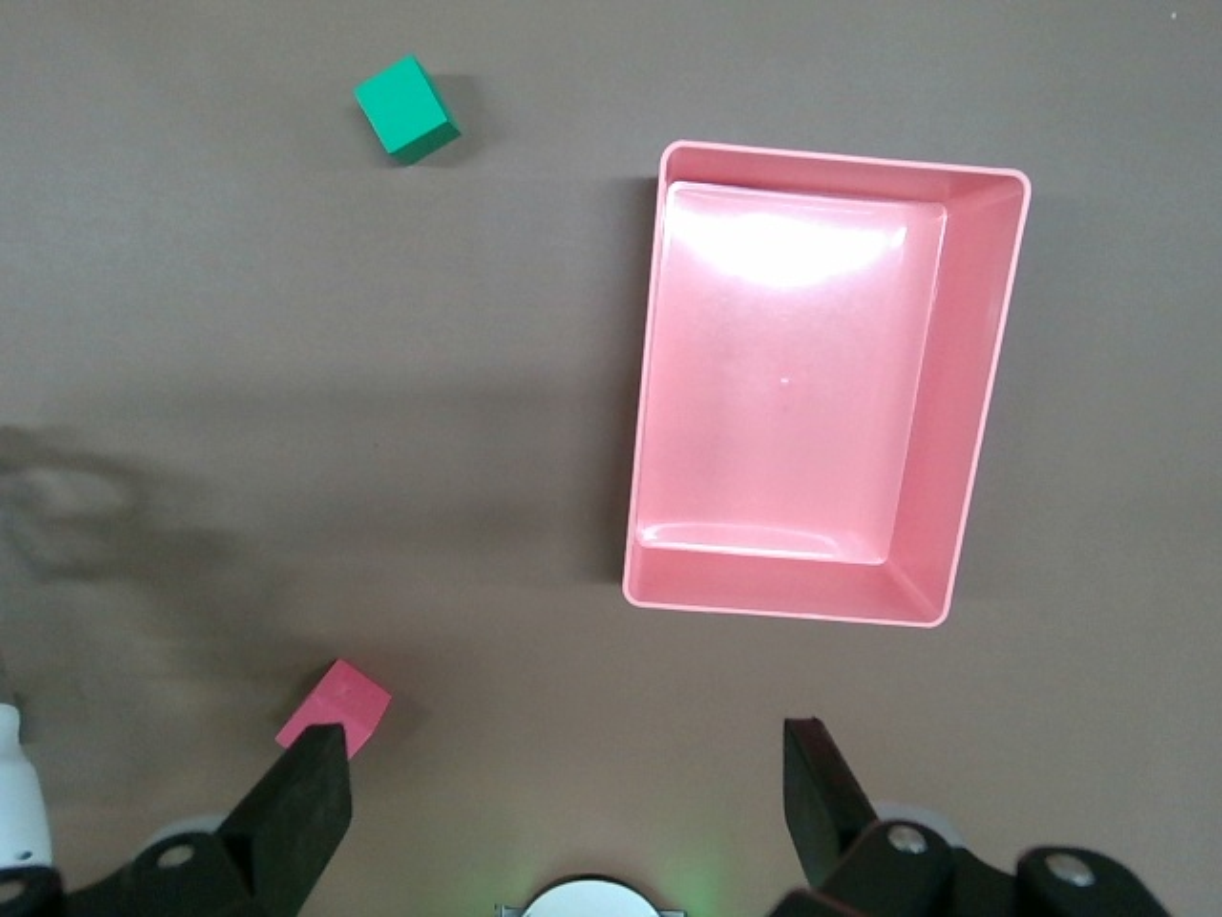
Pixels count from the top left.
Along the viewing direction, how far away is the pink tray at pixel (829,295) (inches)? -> 23 inches
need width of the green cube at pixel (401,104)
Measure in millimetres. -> 52 millimetres
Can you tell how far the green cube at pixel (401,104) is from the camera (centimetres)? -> 51 centimetres
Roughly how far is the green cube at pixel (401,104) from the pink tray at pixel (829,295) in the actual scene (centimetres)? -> 35 centimetres
